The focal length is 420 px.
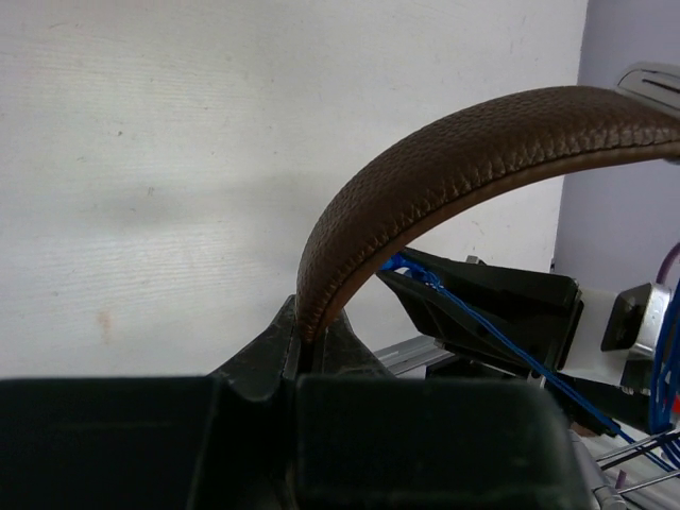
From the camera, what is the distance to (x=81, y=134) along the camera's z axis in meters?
0.28

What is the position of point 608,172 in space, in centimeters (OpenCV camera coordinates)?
(46.5, -14.5, 69.4)

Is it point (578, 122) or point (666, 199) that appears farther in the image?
point (666, 199)

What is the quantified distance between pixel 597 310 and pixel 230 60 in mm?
322

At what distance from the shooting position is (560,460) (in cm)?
3.1

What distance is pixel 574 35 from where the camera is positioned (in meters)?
0.62

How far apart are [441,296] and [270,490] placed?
8.71 inches

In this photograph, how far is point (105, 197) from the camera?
30.0 cm

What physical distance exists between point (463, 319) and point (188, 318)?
22.6 centimetres

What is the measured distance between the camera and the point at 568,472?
30 millimetres

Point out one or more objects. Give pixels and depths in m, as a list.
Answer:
- headband [446,170]: 0.085 m

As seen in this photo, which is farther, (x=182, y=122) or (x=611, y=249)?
(x=611, y=249)

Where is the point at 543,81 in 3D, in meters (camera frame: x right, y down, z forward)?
(0.305, -0.256, 0.596)

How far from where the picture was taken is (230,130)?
0.34m

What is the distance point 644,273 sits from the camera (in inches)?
26.78

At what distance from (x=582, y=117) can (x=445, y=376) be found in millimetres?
553

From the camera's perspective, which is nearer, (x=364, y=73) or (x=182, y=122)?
(x=182, y=122)

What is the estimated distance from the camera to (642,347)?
8.96 inches
